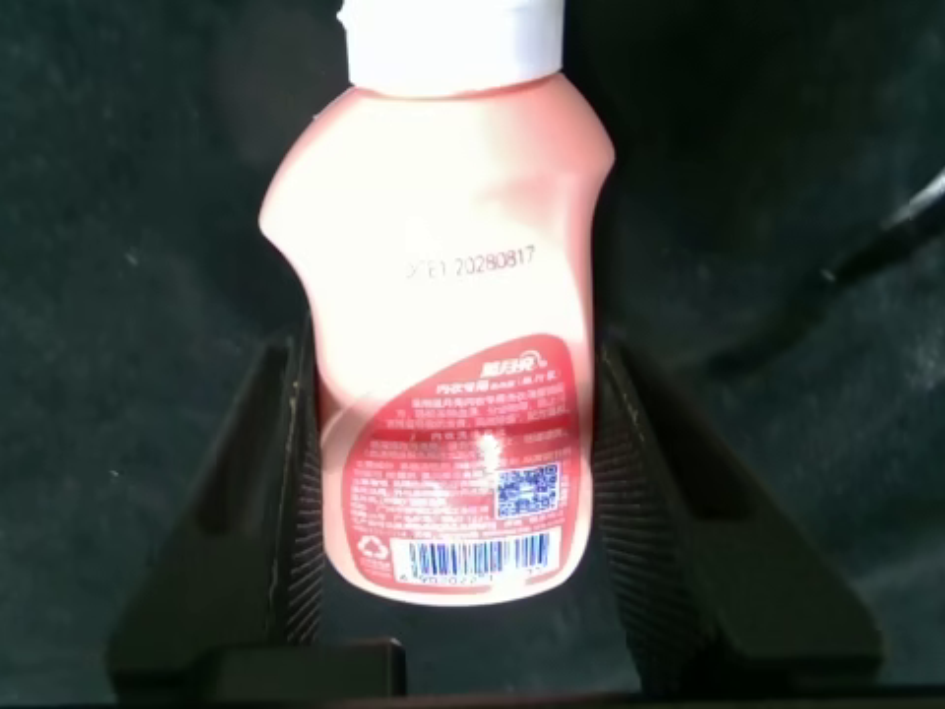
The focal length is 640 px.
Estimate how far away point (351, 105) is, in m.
0.09
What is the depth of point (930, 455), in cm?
14.0
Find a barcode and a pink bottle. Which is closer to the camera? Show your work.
Barcode: pixel (430, 562), depth ≈ 10.4 cm
Pink bottle: pixel (430, 213), depth ≈ 8.3 cm
Comparison: 8.3 < 10.4
Closer to the camera: pink bottle
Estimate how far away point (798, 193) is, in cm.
10.5
